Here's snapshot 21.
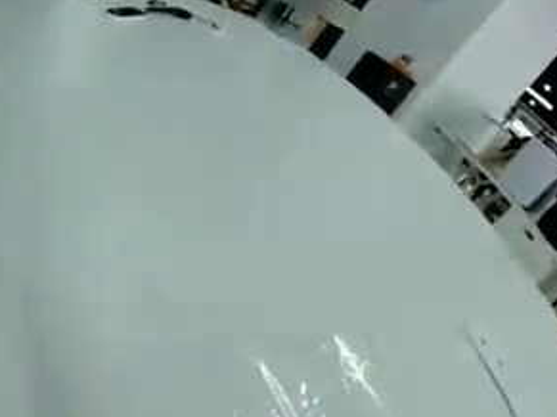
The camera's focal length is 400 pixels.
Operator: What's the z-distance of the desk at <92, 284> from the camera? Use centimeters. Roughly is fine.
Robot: Approximately 21cm.
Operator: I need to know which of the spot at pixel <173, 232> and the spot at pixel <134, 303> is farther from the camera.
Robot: That would be the spot at pixel <173, 232>.
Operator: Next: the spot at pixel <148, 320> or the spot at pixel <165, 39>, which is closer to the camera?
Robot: The spot at pixel <148, 320>, it seems.
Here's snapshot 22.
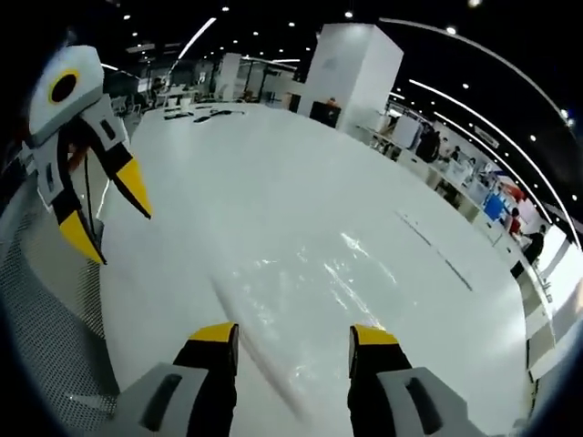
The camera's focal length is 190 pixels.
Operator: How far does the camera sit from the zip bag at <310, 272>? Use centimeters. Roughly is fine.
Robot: Estimated at 24cm.
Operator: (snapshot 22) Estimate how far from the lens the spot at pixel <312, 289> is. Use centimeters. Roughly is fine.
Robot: I'd estimate 22cm.
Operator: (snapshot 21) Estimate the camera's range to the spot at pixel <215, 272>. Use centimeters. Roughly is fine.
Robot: Roughly 27cm from the viewpoint.
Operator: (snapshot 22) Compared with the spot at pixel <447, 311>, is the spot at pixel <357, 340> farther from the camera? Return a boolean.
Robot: false
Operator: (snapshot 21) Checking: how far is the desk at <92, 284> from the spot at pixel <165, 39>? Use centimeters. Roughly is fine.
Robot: 65cm
